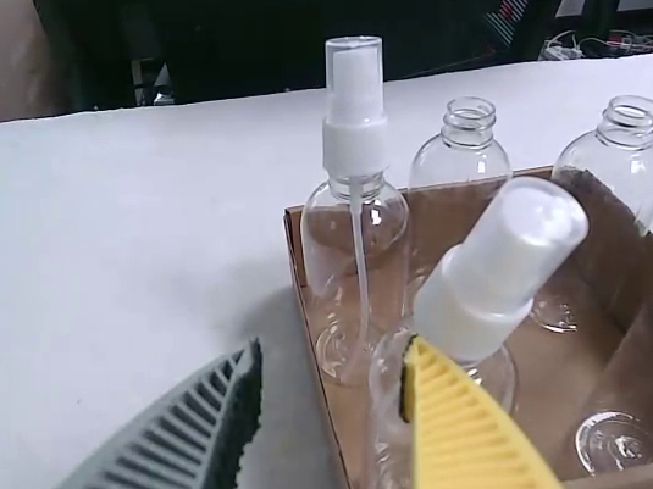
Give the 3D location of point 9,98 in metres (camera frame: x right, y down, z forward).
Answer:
(-0.676, -0.312, 1.148)

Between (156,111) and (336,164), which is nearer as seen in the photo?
(336,164)

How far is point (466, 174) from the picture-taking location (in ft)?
0.742

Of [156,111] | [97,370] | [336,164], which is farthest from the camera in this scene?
[156,111]

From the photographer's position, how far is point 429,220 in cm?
25.2

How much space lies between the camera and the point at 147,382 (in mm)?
269

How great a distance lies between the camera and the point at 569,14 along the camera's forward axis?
7.605 ft

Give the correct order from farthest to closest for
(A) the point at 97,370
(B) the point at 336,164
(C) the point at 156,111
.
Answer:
1. (C) the point at 156,111
2. (A) the point at 97,370
3. (B) the point at 336,164

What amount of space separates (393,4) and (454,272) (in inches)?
20.63

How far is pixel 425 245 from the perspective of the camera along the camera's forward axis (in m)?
0.274

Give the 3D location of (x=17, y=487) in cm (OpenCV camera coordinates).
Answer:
(-13.2, 10.4, 23.2)

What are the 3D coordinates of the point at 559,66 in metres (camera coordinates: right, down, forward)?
(0.211, -0.161, 0.505)

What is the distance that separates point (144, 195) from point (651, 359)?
31.6 centimetres

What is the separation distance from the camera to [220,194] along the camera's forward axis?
0.381 meters

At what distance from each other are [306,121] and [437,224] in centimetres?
22.8

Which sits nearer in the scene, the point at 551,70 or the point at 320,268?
the point at 320,268

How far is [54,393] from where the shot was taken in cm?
26.6

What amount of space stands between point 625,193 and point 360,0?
16.95 inches

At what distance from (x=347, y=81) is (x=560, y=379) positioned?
0.576ft

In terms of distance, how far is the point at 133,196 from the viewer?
1.254 feet

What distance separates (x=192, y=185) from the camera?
390 mm

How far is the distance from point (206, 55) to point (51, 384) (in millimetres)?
456
